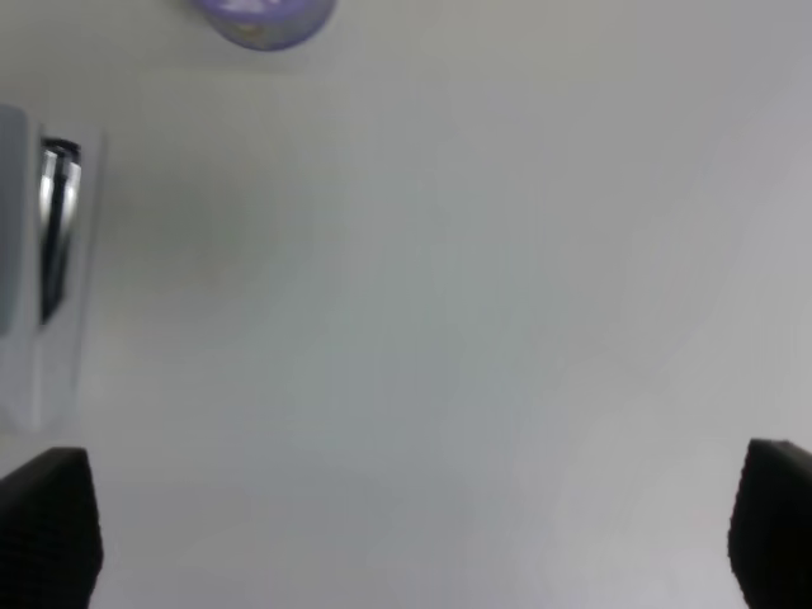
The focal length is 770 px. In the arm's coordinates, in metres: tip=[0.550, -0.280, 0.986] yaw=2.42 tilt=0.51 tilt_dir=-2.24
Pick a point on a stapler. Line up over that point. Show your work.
Stapler: at (46, 273)
Spot straight below the gripper: (408, 430)
Gap right in the image ≈ -0.143 m
Gap up in the image ≈ 0.062 m
Image right, in the arm's axes = (cos(yaw), sin(yaw)) = (cos(2.42), sin(2.42)) = (-0.751, 0.661)
Image up, in the arm's axes = (-sin(yaw), cos(yaw)) = (-0.661, -0.751)
Move = gap right × image right + gap up × image up = -0.143 × (-0.751, 0.661) + 0.062 × (-0.661, -0.751) = (0.066, -0.141) m
Goal = tip + move = (0.550, -0.280) + (0.066, -0.141) = (0.616, -0.421) m
Length of the move = √(0.066² + (-0.141)²) = 0.156 m
Lined up before moving (within 0.02 m)? 0.156 ≥ 0.02, so no
